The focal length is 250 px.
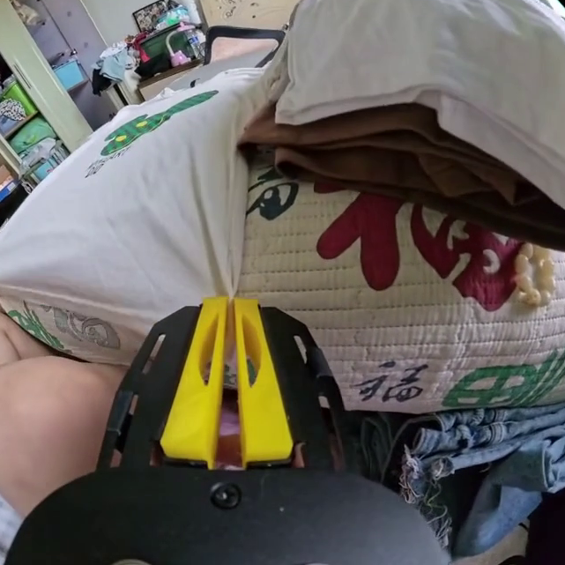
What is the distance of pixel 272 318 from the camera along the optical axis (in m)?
0.104

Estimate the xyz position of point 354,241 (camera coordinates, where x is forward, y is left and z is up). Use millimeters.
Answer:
(179, -53, 30)

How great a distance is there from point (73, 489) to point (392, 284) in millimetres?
190

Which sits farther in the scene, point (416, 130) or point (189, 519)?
point (416, 130)

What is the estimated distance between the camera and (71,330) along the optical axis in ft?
0.918

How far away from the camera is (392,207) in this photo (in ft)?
0.601

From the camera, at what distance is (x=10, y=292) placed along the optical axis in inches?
9.69

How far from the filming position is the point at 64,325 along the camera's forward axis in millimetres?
275

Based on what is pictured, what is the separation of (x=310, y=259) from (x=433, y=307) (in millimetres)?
94

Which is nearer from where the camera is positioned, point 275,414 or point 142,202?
point 275,414

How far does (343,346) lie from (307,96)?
0.186m

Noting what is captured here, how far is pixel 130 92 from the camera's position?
4.686 feet

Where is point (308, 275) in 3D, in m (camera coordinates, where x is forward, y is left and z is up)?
(0.181, -0.019, 0.005)

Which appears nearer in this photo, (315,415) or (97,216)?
(315,415)

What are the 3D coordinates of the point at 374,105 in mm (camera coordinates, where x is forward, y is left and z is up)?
(137, -64, 113)

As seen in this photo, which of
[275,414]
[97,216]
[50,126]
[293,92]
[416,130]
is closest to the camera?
[275,414]

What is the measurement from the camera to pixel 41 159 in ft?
2.877

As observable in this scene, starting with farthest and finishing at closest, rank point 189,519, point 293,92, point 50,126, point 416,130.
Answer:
1. point 50,126
2. point 293,92
3. point 416,130
4. point 189,519

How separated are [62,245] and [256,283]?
243mm

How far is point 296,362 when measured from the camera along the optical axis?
3.31 inches

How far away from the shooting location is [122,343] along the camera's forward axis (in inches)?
10.44

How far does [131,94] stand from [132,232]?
7.138 feet

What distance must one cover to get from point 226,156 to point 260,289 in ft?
0.480
